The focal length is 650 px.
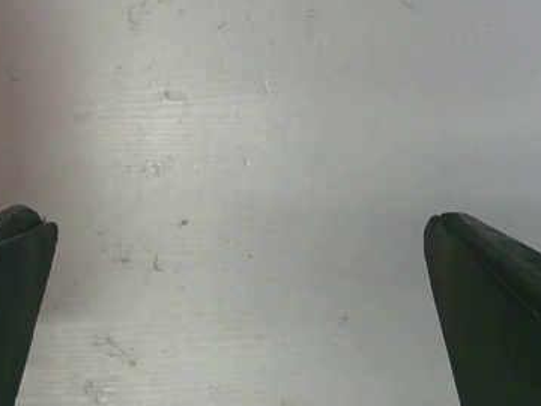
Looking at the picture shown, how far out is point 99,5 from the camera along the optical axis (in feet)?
1.213

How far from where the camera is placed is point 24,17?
372mm

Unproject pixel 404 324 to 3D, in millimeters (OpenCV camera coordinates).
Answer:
(75, 67, 376)

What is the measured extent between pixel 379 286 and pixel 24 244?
26.8 cm

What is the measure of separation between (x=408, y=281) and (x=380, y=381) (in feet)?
0.190

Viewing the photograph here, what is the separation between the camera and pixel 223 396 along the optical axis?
15.11 inches

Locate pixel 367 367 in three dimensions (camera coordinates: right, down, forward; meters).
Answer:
(0.054, 0.092, 0.379)

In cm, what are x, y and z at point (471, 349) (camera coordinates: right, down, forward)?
(3.7, 2.7, 12.6)

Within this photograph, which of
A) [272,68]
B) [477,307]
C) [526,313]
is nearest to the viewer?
[526,313]

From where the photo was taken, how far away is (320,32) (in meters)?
0.365

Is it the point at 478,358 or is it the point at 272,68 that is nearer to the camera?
the point at 478,358

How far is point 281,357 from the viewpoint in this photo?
38.0 cm

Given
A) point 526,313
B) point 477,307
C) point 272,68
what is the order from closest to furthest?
point 526,313
point 477,307
point 272,68

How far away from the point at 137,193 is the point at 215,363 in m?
0.107

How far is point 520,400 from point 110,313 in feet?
1.018

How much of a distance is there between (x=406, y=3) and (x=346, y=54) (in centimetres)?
4.4

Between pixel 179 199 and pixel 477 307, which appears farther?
pixel 179 199

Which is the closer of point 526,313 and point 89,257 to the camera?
point 526,313

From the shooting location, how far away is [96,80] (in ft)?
1.225

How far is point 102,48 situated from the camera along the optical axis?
372 mm

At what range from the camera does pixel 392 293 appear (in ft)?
1.230

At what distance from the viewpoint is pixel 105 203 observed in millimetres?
379
